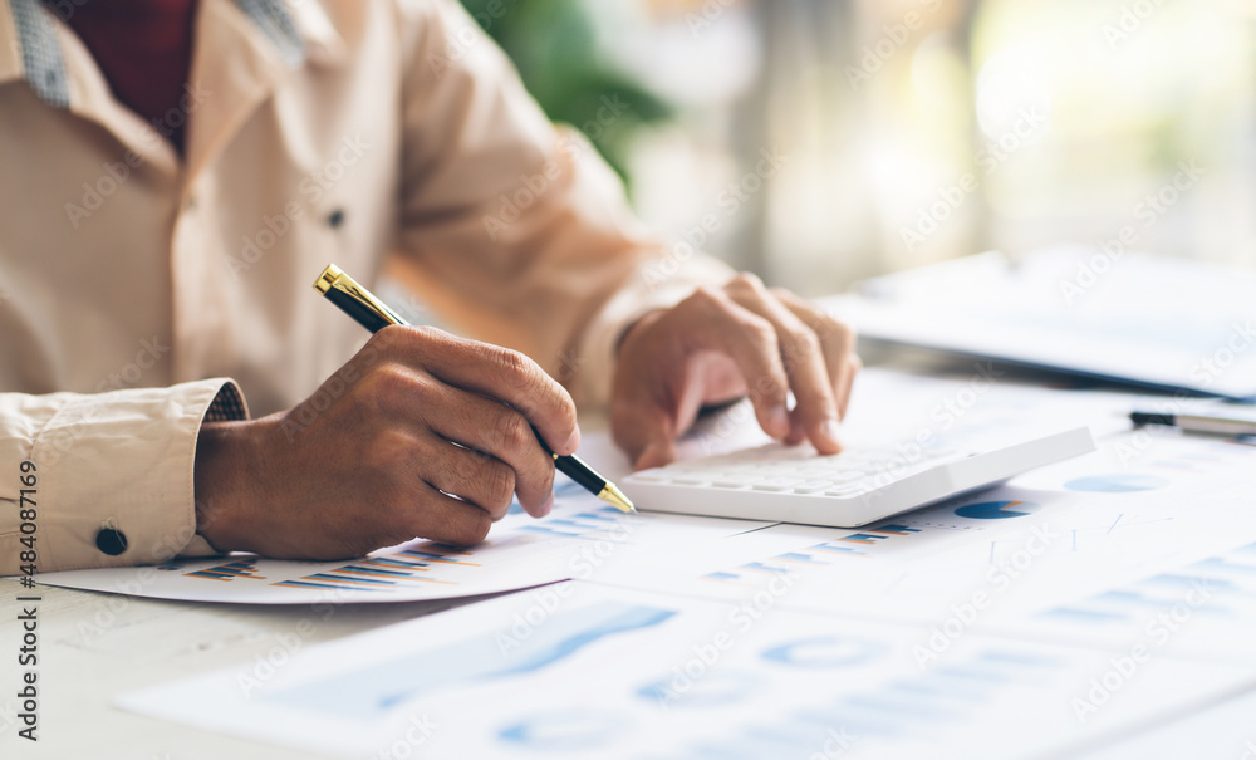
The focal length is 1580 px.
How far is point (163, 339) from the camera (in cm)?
78.2
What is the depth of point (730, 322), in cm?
68.7
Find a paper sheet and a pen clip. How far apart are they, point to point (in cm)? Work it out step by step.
Paper sheet: at (425, 562), depth ≈ 54.3 cm
Pen clip: at (356, 299), depth ≈ 57.1 cm
Difference across the image ≈ 9.6 cm
Depth difference = 57.1 - 54.3 = 2.8 cm
Straight-line distance = √(difference across the image² + depth difference²) = √(9.6² + 2.8²) = 10.0 cm
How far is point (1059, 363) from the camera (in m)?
0.805
